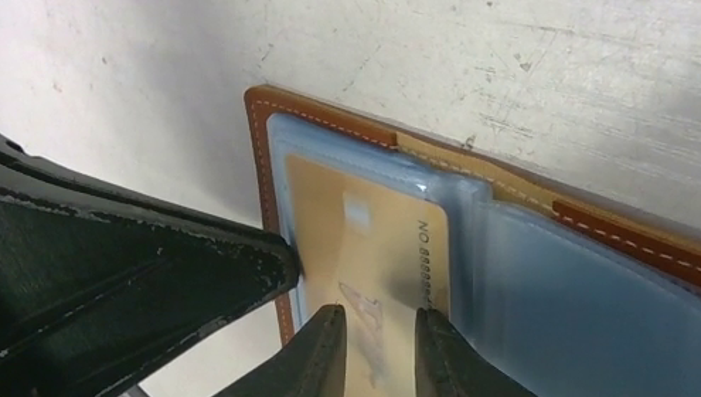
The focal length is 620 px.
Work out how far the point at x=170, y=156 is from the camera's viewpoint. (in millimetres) Roughly 249 millimetres
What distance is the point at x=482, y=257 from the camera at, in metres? Roughly 0.131 metres
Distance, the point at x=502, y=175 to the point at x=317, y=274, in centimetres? Roughly 7.0 centimetres
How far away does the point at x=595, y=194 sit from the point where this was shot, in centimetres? Roughly 11.3 centimetres
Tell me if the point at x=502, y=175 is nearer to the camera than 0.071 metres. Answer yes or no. No
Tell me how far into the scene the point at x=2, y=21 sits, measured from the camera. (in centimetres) Roughly 33.5 centimetres
